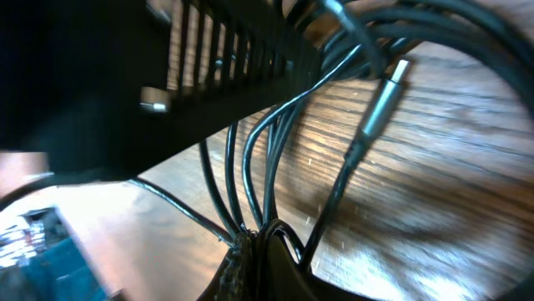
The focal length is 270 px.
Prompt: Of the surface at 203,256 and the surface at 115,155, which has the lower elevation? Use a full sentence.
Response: The one that's lower is the surface at 203,256.

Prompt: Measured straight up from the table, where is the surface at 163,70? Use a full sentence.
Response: Relative to the table, the height of the surface at 163,70 is 0.073 meters.

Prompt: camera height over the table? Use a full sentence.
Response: The camera is 0.107 meters above the table.

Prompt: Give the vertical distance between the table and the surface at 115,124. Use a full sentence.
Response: The surface at 115,124 is 0.085 meters above the table.

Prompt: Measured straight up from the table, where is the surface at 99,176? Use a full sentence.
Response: Measured up from the table, the surface at 99,176 is at 0.089 meters.

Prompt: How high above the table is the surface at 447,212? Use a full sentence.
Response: The surface at 447,212 is 0.000 meters above the table.

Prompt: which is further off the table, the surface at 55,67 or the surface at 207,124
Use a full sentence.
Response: Of the surface at 55,67 and the surface at 207,124, the surface at 55,67 is higher.

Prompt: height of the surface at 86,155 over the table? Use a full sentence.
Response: Measured up from the table, the surface at 86,155 is at 0.091 meters.

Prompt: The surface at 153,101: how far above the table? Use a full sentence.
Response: Relative to the table, the height of the surface at 153,101 is 0.076 meters.

